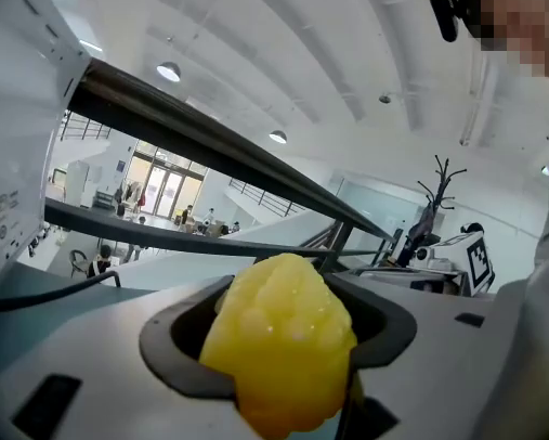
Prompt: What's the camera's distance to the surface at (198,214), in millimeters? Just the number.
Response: 6906

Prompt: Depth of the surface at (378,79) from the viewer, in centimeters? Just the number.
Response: 209.8

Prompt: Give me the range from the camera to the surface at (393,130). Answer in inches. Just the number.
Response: 129.8

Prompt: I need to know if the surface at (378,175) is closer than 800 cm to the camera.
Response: yes

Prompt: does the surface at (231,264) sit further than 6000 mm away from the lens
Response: no

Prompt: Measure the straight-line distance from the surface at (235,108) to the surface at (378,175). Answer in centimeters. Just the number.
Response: 558.6

